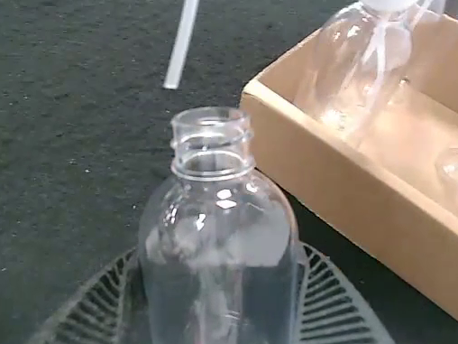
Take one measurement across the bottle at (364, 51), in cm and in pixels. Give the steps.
Actual size ~ 4.3 cm
Edges: (317, 35), (405, 66)
Apparent size = sqrt((405 - 317)**2 + (66 - 35)**2) = 93 px
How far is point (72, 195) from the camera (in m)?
0.219
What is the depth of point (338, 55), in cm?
18.2
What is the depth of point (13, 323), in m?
0.183
